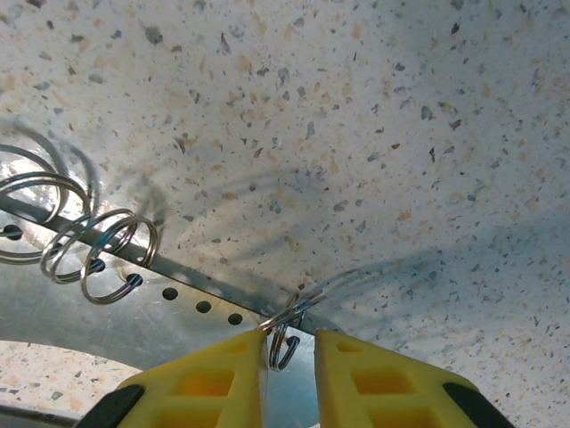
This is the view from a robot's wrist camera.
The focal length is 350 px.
**Find which of the point at x=193, y=72 and the point at x=283, y=315 lies farther from the camera.**
The point at x=283, y=315.

**how much further is the point at x=278, y=312 than the point at x=254, y=14 from the cam
Report lengths in millimetres. A rough figure will do. Say it as you would aloud.**
Thirty-one millimetres.

**Camera distance of the point at x=541, y=342 (millimetres)? A rough figure will do. Say it as you would aloud.**
One hundred thirty-eight millimetres.

**Quick one: depth of the point at x=244, y=160 (millimetres)? A rough figure will do. Say it as you would aloud.**
Ninety millimetres.

